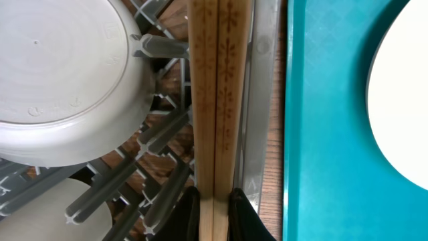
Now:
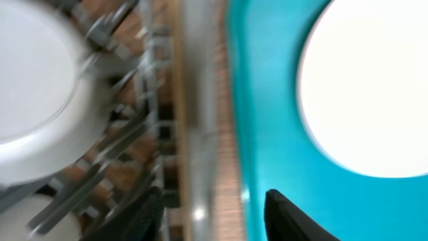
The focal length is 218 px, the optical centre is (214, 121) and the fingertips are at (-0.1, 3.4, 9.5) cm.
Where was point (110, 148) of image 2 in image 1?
[153, 141]
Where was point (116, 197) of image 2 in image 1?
[149, 189]
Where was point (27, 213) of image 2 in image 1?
[66, 195]
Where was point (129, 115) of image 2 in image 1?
[172, 103]
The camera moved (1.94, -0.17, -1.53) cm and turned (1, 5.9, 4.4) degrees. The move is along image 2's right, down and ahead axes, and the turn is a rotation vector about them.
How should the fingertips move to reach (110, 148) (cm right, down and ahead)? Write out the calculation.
Match in image 1: (153, 141)
Lens distortion: small
With the camera's turn undone = (153, 141) rotated by (-1, -5.9, -4.4) degrees = (130, 151)
Shift in x = 130 - 110 = 20 px
Pixels from centre = 130 - 214 = -84 px
Depth = (focal length * move right - pixels from centre * move ahead) / shift = (218 * 1.94 - (-84) * (-1.53)) / 20 = (422.92 - 128.52) / 20 = 294.4 / 20 = 14.7 cm
Right of the camera = (x - centre x) * depth / focal length = (110 - 214) * 14.7 / 218 = -7.0 cm
Down from the camera = (y - centre y) * depth / focal length = (148 - 121) * 14.7 / 218 = 1.8 cm
From the fingertips = (right, down, depth) - fingertips = (-7.0, 1.8, 14.7) - (-0.1, 3.4, 9.5) = (-6.9, -1.6, 5.2) cm
Between the fingers? no
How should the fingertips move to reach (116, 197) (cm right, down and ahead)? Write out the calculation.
Match in image 1: (149, 189)
Lens distortion: small
With the camera's turn undone = (149, 189) rotated by (-1, -5.9, -4.4) degrees = (129, 202)
Shift in x = 129 - 116 = 13 px
Pixels from centre = 129 - 214 = -85 px
Depth = (focal length * move right - pixels from centre * move ahead) / shift = (218 * 1.94 - (-85) * (-1.53)) / 13 = (422.92 - 130.05) / 13 = 292.87 / 13 = 22.5 cm
Right of the camera = (x - centre x) * depth / focal length = (116 - 214) * 22.5 / 218 = -10.1 cm
Down from the camera = (y - centre y) * depth / focal length = (197 - 121) * 22.5 / 218 = 7.8 cm
From the fingertips = (right, down, depth) - fingertips = (-10.1, 7.8, 22.5) - (-0.1, 3.4, 9.5) = (-10.0, 4.4, 13.0) cm
Between the fingers? no
